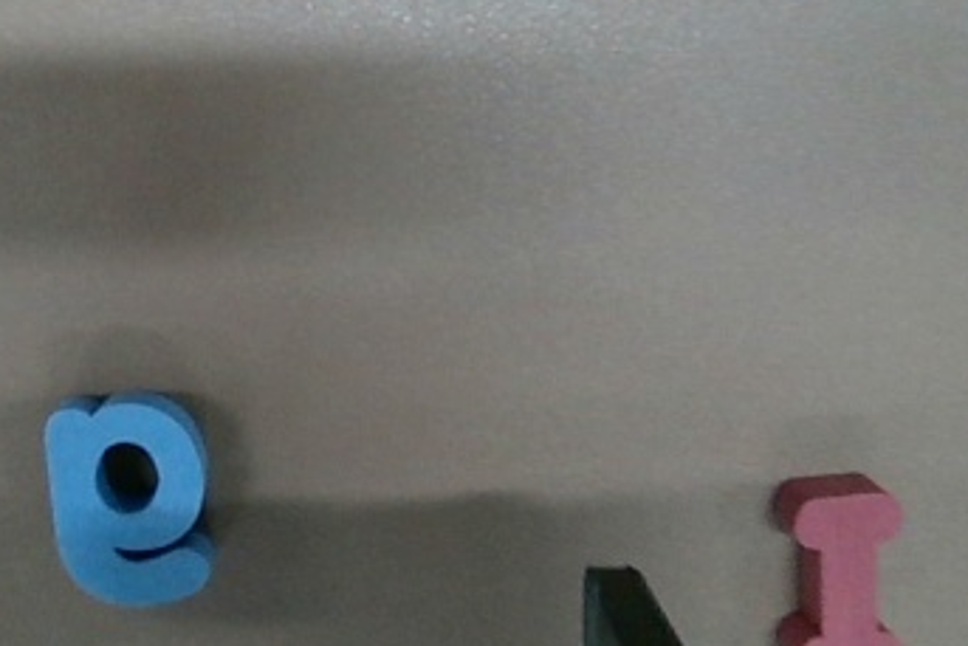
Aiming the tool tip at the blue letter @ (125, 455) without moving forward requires 2.2 cm left and 1.7 cm up.
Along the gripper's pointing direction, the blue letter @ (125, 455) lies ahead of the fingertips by 1.1 cm.
